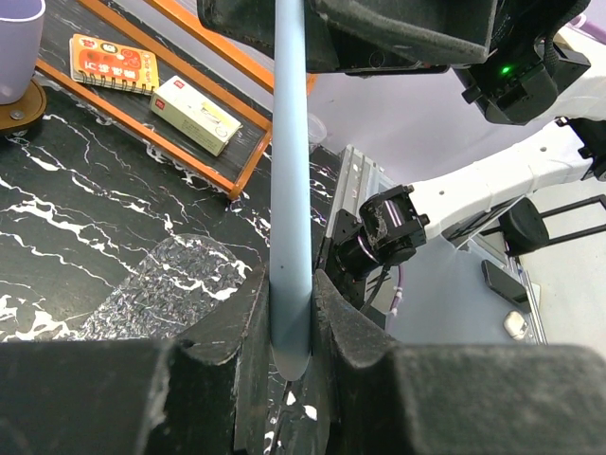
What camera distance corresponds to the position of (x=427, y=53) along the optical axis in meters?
0.124

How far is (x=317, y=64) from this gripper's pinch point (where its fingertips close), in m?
0.088

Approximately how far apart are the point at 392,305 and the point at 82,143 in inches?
18.73

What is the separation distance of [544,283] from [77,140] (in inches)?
107.04

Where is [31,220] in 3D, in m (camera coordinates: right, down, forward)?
(-0.253, -0.009, 0.352)

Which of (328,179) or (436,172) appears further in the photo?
(436,172)

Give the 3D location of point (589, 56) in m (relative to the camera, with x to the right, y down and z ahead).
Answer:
(0.216, -0.128, 0.271)

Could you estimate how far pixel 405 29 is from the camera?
0.354 ft

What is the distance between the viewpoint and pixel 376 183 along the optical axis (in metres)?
0.743

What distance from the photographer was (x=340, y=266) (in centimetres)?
53.9

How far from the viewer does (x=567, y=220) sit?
198.1 cm

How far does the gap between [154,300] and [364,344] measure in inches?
13.56

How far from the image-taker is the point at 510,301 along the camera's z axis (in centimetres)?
79.7

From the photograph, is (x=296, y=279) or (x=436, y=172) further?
(x=436, y=172)

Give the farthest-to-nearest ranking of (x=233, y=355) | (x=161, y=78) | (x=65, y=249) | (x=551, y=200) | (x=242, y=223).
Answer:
1. (x=551, y=200)
2. (x=161, y=78)
3. (x=242, y=223)
4. (x=65, y=249)
5. (x=233, y=355)

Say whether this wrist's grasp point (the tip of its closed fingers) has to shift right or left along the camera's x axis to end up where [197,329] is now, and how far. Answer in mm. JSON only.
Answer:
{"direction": "left", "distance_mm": 21}

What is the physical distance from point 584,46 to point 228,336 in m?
0.337

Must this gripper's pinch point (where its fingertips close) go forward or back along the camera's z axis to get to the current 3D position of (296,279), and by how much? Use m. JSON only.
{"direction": "back", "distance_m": 0.032}

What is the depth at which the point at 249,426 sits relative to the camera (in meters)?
0.067

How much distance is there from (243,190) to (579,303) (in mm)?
2408

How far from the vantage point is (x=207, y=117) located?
0.502 meters

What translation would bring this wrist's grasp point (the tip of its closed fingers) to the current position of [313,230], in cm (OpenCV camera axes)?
(2.9, -1.8, 42.0)

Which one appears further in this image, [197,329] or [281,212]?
[281,212]

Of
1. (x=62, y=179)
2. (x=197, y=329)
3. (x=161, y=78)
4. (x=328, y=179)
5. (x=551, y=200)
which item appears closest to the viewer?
(x=197, y=329)

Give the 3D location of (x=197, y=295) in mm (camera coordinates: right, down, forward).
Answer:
(-108, 71, 405)

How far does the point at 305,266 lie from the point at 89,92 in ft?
1.426

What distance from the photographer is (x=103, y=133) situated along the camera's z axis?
45.0cm
